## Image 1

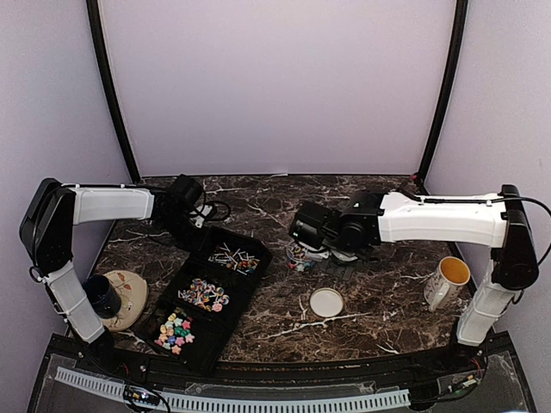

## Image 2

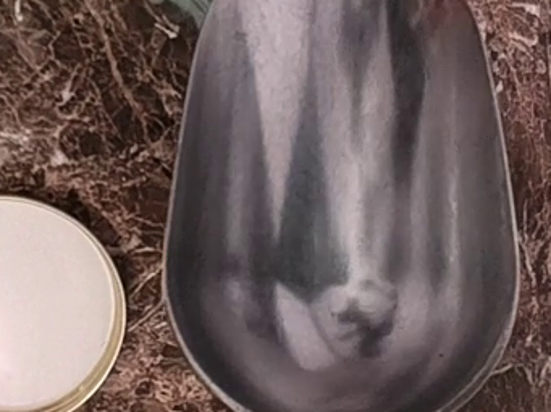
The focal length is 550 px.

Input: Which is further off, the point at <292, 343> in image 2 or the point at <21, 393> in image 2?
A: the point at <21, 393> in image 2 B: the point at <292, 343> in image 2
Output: A
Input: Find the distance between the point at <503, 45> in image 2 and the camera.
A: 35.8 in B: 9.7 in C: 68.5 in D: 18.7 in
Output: B
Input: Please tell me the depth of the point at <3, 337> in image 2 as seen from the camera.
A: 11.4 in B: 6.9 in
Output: B
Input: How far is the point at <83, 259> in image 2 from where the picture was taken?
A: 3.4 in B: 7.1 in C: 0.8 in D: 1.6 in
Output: B
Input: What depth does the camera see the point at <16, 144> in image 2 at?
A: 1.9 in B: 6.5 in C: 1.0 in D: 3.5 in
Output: B
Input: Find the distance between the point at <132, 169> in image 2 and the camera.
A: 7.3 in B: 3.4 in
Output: A
